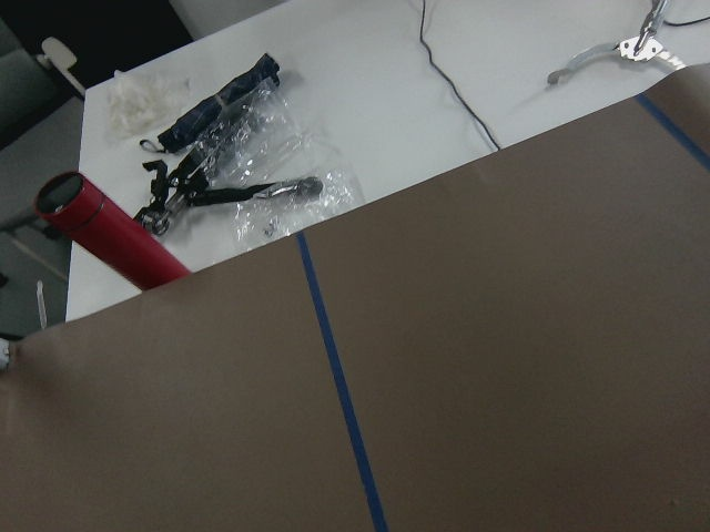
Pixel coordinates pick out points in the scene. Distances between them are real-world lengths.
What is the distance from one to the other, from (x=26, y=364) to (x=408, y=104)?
618mm

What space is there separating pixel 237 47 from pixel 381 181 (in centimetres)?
50.0

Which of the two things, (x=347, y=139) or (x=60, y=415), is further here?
(x=347, y=139)

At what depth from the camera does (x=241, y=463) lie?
461 mm

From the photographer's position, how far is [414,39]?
870mm

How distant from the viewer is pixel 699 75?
53.0 centimetres

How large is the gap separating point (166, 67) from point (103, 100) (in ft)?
0.473

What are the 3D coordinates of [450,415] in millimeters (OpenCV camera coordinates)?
(80, 123, 433)

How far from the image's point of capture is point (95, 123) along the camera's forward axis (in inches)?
39.53

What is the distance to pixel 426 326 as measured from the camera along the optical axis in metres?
0.479

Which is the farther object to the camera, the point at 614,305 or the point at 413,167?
the point at 413,167

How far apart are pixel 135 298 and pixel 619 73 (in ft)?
2.284

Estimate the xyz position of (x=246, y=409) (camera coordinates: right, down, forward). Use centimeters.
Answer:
(-10.2, 13.3, 48.6)

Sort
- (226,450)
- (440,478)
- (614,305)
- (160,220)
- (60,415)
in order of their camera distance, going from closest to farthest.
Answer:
(440,478) < (614,305) < (226,450) < (60,415) < (160,220)

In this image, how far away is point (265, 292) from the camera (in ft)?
1.802

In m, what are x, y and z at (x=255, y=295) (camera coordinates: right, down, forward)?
(-0.107, 0.028, 0.551)

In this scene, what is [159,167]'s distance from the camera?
0.808 m

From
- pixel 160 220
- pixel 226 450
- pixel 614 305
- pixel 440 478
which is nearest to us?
pixel 440 478

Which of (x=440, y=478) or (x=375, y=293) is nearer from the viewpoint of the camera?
(x=440, y=478)

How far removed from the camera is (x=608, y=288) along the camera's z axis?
0.450 m

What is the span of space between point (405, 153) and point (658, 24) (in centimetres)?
39.0

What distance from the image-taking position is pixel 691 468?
14.47 inches

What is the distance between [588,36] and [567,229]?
0.434m
